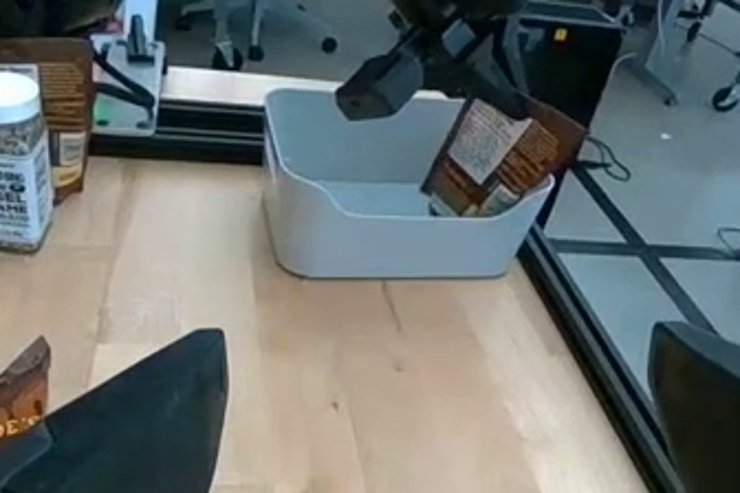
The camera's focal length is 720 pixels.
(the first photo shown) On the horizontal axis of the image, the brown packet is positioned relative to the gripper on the right.
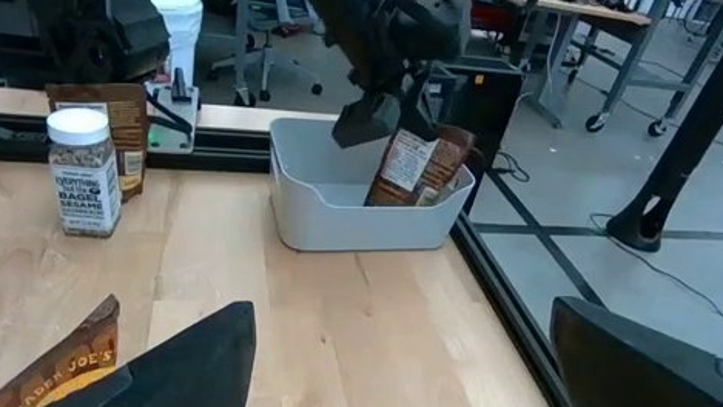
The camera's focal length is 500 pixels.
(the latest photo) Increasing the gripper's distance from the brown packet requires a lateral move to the right.
